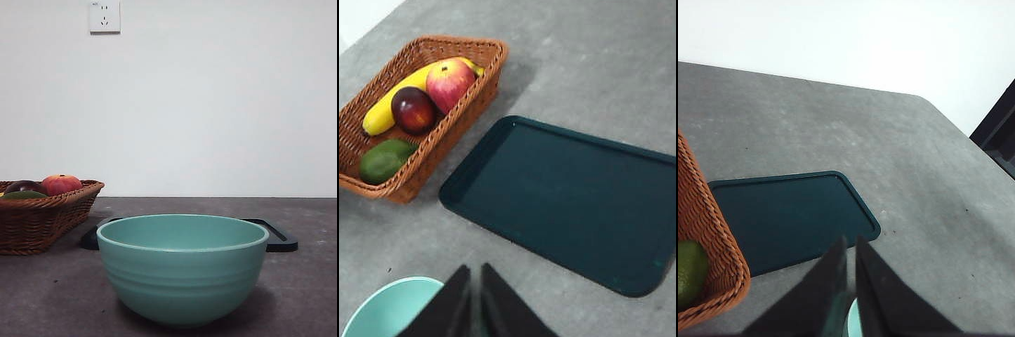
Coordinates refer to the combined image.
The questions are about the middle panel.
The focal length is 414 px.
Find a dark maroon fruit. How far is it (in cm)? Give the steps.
Location: (413, 109)
Opposite edges: (395, 121), (431, 101)
Apparent size = √((431 - 395)² + (121 - 101)²) = 41 px
True size ≈ 5.7 cm
Depth = focal length × true size / apparent size = 414 × 5.7 / 41 = 57.6 cm
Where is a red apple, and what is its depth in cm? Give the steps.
Location: (450, 83)
Opposite edges: (431, 98), (466, 63)
Apparent size = √((466 - 431)² + (98 - 63)²) = 49 px
True size ≈ 6.7 cm
Depth = focal length × true size / apparent size = 414 × 6.7 / 49 = 56.6 cm
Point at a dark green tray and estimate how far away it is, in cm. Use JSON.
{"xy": [576, 200], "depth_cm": 44.6}
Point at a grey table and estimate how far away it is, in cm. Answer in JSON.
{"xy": [613, 42], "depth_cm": 60.1}
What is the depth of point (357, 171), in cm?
58.9
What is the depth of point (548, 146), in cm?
51.0
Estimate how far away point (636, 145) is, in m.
0.470
